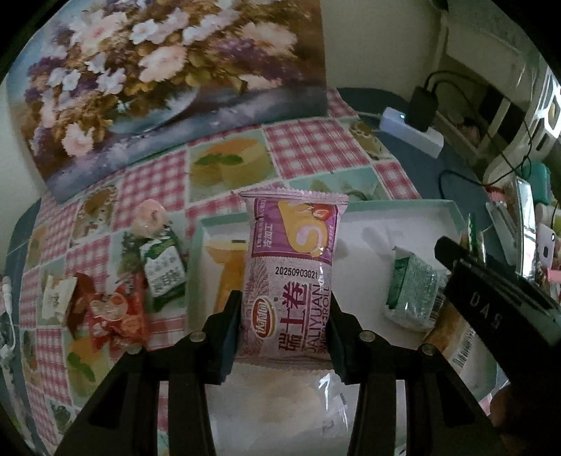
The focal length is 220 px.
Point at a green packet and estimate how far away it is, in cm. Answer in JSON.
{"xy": [164, 266], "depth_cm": 18.3}
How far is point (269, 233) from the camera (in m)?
0.104
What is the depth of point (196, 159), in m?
0.280
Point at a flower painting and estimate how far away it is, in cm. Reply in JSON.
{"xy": [197, 64], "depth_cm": 21.2}
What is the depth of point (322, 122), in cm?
30.7
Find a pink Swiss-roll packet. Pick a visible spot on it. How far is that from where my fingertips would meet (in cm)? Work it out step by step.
Where the fingertips would meet: at (279, 297), depth ≈ 13.1 cm
Pink Swiss-roll packet: at (295, 225), depth ≈ 10.5 cm
Ahead = object depth - fingertip depth = 10.5 - 13.1 = -2.6 cm
Right of the fingertips ≈ 0.8 cm
Down from the fingertips ≈ -4.2 cm
Total distance = √(ahead² + right² + down²) = √((-2.6)² + 0.8² + (-4.2)²) = 5.0 cm
